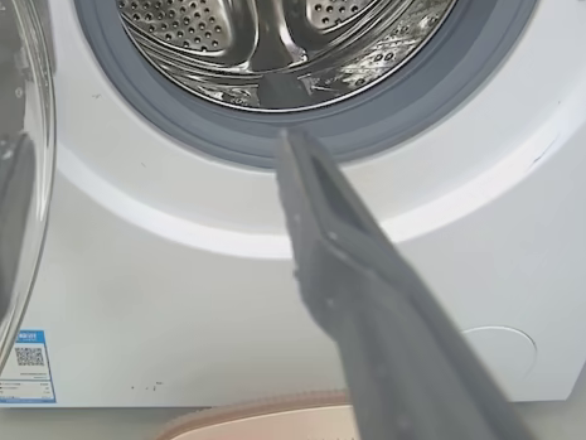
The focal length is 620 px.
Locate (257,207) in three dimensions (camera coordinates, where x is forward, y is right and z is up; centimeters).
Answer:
(54.3, -3.1, 1.1)

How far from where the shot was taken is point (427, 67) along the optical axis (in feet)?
1.688

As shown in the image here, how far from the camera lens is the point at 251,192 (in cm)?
53.4

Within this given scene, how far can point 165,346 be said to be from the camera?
0.608 m

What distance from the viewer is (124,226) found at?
1.695 ft

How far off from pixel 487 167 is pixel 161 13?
440 millimetres

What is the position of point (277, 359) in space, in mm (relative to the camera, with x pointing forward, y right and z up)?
(638, -18, -132)

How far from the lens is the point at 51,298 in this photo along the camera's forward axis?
1.818 feet

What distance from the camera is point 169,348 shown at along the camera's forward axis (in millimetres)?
611

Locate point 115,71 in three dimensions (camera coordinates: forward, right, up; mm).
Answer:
(453, -134, 112)

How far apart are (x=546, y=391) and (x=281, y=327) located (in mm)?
292

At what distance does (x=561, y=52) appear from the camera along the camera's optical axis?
0.498 m

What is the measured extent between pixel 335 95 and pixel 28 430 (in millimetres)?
471

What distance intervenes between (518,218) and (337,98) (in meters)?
0.179

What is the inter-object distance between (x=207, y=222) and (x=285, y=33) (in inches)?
15.01

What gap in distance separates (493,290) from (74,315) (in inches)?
14.91

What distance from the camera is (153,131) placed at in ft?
1.607

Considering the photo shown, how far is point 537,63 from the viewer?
502mm
